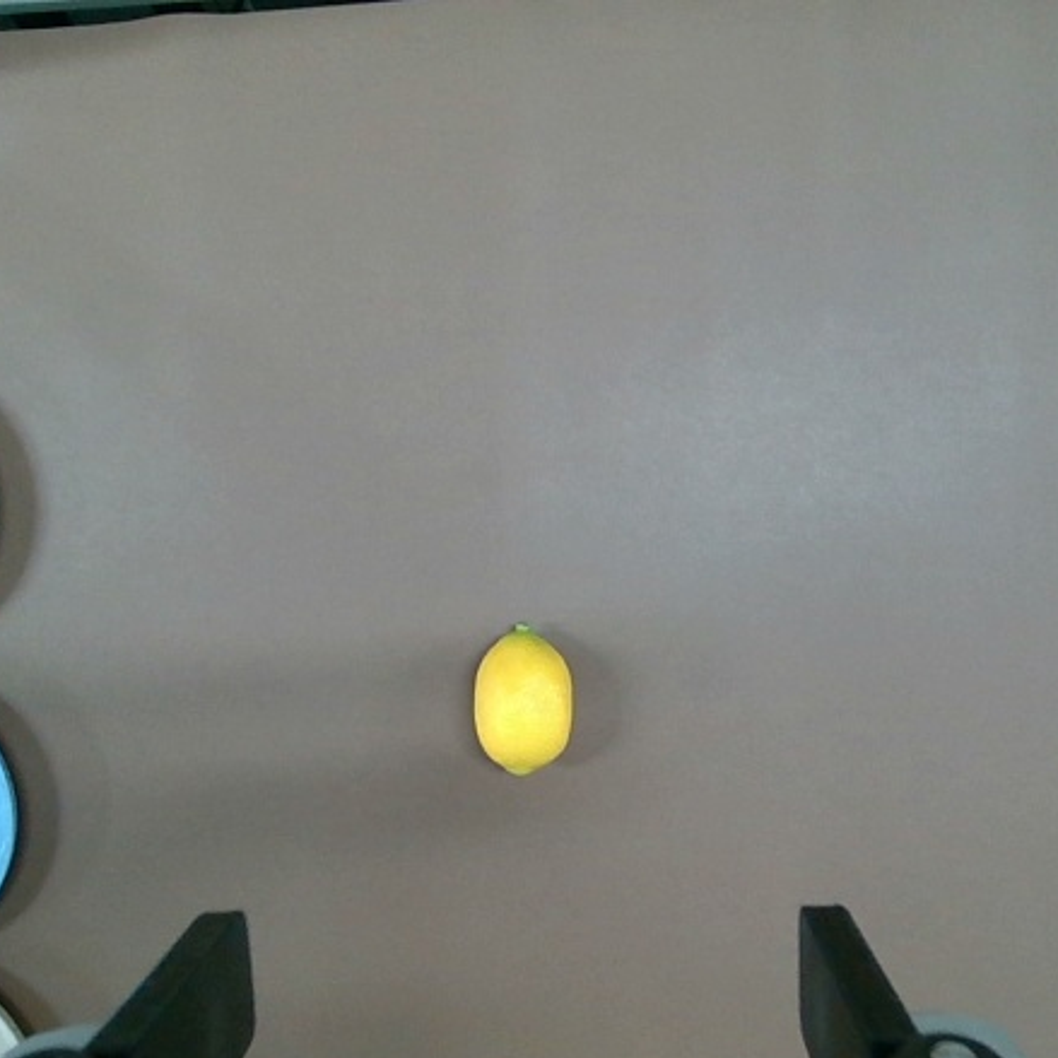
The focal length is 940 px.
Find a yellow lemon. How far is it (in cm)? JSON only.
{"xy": [524, 702], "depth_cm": 55.5}
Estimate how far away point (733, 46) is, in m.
0.588
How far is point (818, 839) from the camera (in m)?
0.610
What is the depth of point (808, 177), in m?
0.590
